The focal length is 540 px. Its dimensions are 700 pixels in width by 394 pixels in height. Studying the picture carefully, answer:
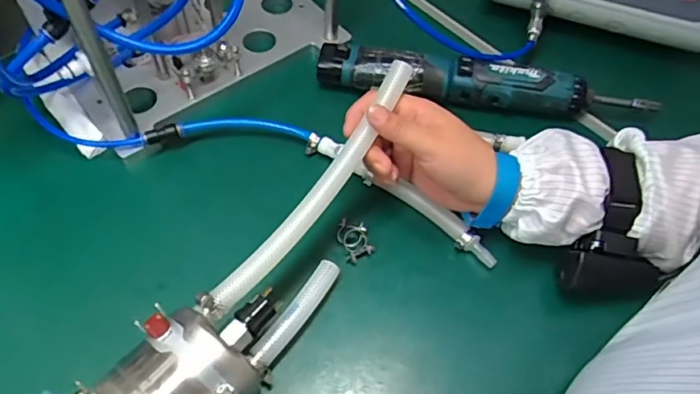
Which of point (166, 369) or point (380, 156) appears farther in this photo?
point (380, 156)

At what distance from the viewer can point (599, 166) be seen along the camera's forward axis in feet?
1.353

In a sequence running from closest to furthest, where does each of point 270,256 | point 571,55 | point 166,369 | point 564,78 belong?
point 166,369, point 270,256, point 564,78, point 571,55

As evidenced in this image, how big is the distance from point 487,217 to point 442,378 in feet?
0.426

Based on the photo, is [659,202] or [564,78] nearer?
[659,202]

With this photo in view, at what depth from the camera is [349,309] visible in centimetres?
43.5

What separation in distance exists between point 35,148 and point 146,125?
109mm

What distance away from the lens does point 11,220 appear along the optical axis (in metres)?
0.489

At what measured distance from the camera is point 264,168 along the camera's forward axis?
0.508 metres

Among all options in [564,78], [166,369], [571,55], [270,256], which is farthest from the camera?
[571,55]

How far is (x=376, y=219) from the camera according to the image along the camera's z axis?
46.6 cm

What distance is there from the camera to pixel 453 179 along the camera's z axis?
0.407m

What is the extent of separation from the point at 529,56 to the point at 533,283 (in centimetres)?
23.7

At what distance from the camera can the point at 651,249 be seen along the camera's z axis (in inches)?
17.00

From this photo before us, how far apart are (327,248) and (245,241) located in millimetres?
74

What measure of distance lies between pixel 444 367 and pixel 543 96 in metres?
0.267

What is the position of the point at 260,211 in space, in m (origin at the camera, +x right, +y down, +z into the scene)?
(-0.081, 0.013, 0.491)

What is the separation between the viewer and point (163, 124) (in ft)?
1.693

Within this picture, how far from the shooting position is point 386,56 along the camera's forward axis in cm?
52.9

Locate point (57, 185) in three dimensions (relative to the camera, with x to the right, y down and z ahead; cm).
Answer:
(-27.0, -1.1, 50.1)

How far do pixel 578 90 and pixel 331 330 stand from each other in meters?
0.319

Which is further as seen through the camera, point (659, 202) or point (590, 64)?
point (590, 64)

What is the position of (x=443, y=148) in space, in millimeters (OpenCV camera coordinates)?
(68, -35, 394)
